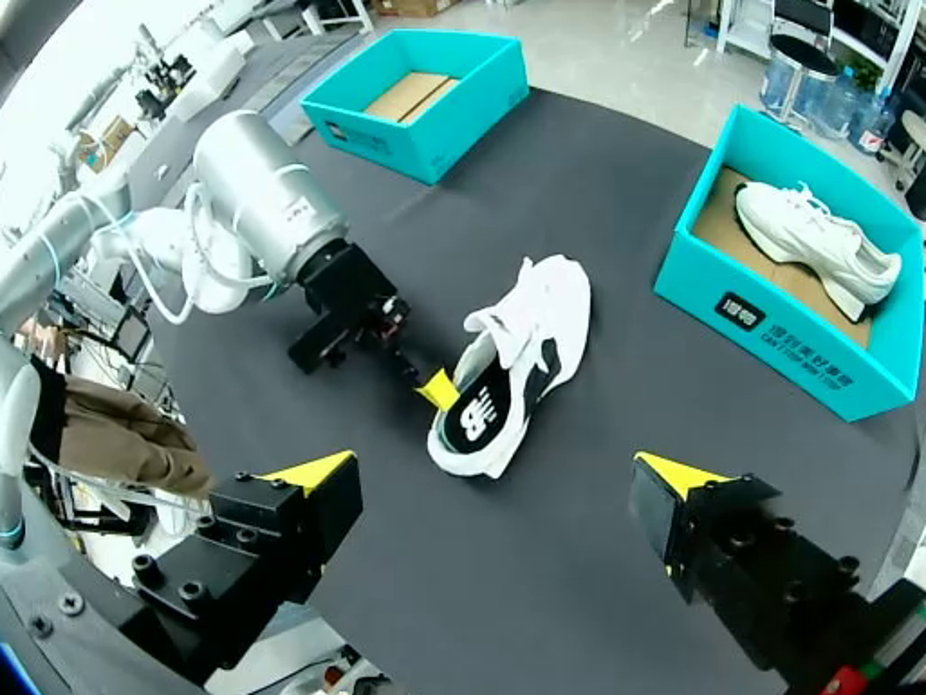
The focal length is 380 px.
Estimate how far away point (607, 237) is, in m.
0.521
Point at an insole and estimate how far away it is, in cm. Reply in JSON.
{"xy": [472, 426], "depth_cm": 37.2}
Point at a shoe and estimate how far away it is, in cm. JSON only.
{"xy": [527, 347], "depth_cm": 38.0}
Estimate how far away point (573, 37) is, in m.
2.044
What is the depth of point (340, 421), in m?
0.495
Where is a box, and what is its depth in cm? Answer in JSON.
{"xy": [423, 147], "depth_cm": 54.3}
